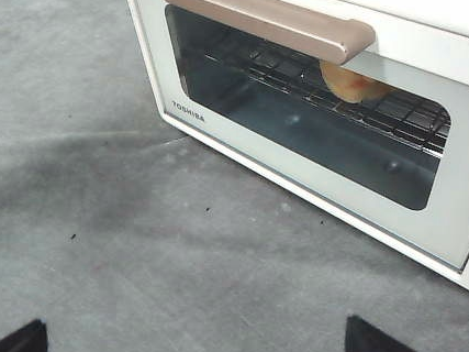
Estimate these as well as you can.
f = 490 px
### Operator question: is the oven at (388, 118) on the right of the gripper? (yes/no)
Yes

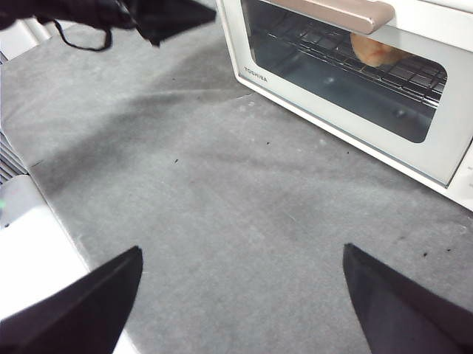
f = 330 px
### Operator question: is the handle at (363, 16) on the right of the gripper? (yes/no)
Yes

